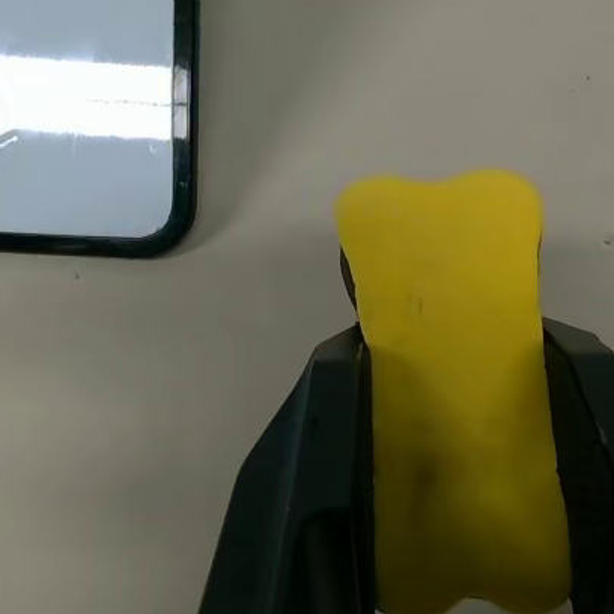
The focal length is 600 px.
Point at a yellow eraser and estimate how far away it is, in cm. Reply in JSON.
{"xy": [444, 253], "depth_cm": 9.1}
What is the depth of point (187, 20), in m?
0.109
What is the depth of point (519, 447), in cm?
7.8
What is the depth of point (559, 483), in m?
0.076
